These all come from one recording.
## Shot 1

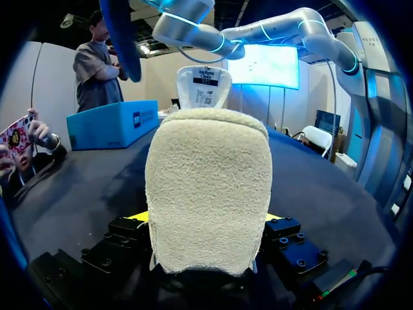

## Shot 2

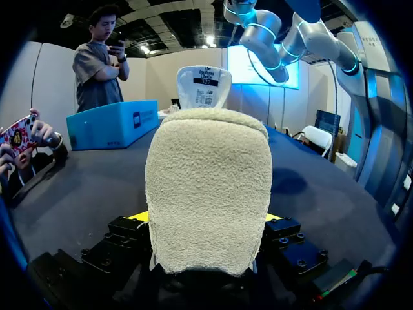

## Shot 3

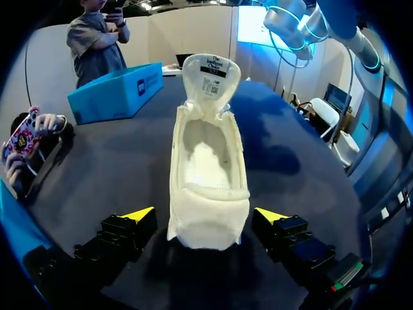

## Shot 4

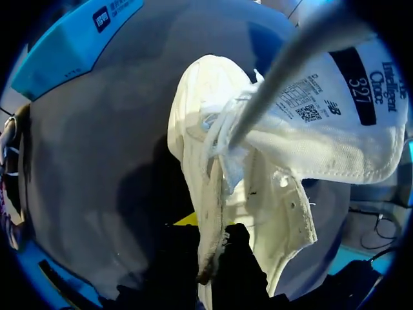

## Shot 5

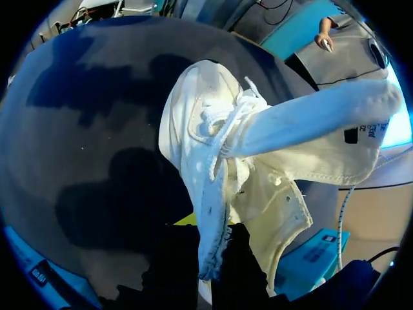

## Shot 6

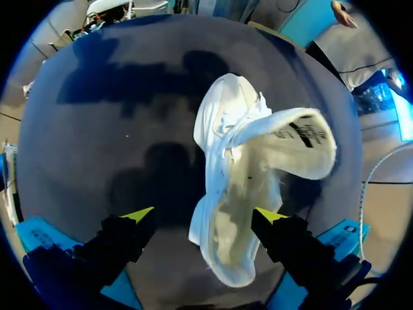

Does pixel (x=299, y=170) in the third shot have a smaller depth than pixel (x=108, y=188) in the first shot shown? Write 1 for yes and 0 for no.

0

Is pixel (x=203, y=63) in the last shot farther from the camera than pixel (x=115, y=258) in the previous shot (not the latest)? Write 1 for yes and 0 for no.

1

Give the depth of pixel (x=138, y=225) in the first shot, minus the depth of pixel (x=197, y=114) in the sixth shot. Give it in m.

-0.154 m

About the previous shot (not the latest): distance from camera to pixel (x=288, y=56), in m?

around 1.632 m

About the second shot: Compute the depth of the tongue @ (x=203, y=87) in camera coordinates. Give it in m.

around 0.168 m

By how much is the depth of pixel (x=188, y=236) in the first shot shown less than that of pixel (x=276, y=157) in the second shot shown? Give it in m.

0.271 m

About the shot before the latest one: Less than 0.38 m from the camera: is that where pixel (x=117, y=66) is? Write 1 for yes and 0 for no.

1

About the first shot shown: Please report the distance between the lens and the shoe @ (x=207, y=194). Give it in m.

around 0.051 m

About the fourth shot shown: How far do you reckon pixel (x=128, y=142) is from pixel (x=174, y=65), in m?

around 0.134 m

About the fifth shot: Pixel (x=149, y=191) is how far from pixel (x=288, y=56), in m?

around 2.904 m

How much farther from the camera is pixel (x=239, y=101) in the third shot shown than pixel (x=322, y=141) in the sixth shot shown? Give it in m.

0.423 m

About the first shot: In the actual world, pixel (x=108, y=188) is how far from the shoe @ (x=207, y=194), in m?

around 0.219 m

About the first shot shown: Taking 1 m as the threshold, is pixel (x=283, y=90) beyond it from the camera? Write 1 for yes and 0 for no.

1

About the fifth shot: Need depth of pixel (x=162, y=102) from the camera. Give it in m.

around 0.192 m

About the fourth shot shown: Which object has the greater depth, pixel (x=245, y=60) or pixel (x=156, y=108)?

pixel (x=245, y=60)

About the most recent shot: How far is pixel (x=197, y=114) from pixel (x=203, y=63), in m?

around 0.115 m

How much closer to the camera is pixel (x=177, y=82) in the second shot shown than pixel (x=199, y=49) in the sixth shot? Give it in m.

0.070 m

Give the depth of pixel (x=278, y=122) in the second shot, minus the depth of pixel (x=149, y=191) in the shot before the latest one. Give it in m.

1.826 m

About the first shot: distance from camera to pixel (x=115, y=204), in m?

around 0.155 m

